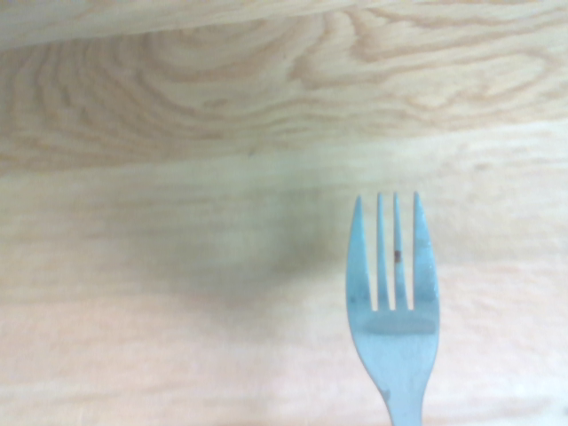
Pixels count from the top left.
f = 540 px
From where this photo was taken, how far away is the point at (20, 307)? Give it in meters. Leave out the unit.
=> 0.200
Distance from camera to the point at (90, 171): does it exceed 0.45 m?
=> no
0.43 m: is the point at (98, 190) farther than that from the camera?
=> no
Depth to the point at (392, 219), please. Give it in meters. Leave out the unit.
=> 0.193
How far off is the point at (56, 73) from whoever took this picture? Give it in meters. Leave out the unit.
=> 0.200
